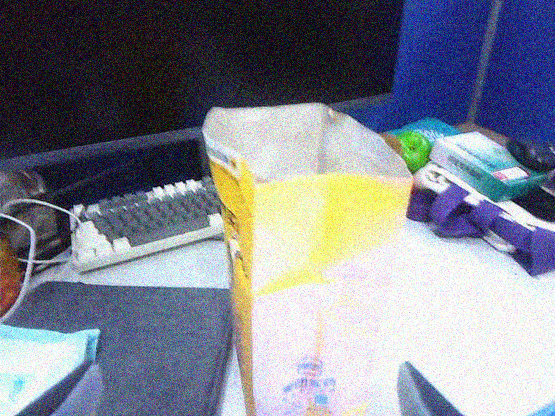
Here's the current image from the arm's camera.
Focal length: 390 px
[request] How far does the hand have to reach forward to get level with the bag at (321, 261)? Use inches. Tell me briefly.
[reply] About 5.5 in.
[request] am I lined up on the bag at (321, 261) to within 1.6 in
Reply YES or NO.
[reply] NO
